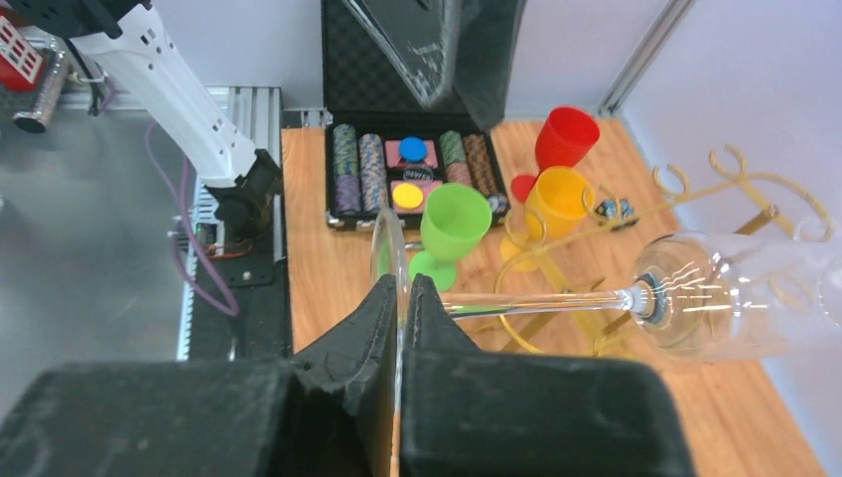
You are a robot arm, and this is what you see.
1. In a top-to-bottom list of what's in the photo, would the green cup @ (457, 211) be placed ahead of the red cup @ (568, 136)?
No.
2. If the photo were a map with north at the top, would the green cup @ (457, 211) be north of the red cup @ (568, 136)?
No.
3. With x increasing rightward, is the step dx from the red cup @ (568, 136) to the image centre positive?
No.
4. To drag the red cup @ (568, 136) toward the middle of the image, which side of it do you hold, right or left?
Left.
